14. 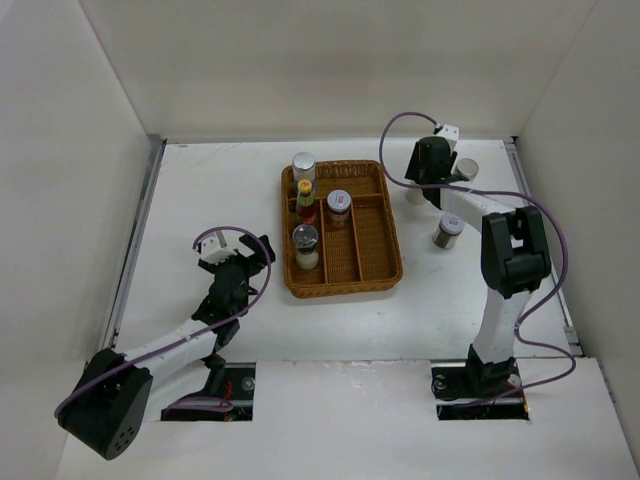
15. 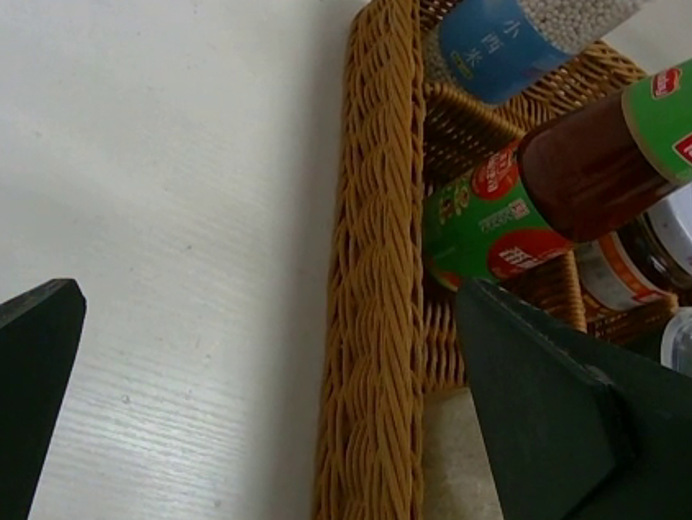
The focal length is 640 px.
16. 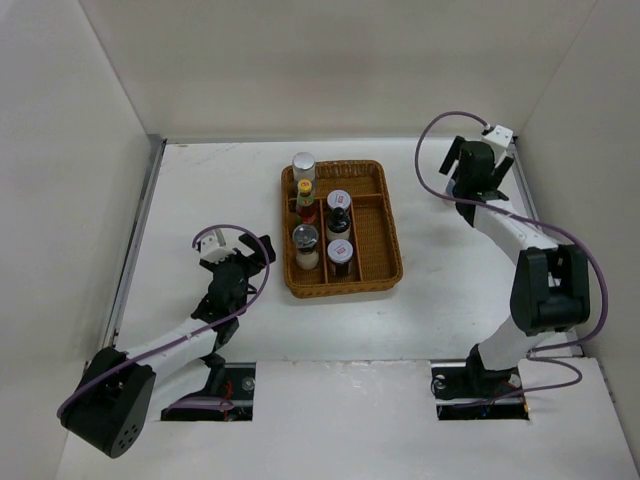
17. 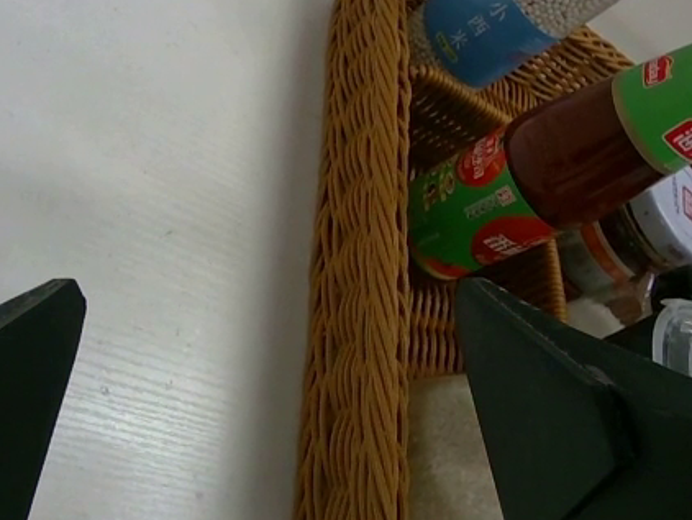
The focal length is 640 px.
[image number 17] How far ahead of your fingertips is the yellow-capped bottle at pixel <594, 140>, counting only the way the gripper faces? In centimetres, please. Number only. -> 8.7
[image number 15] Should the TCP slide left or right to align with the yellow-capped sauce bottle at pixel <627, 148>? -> right
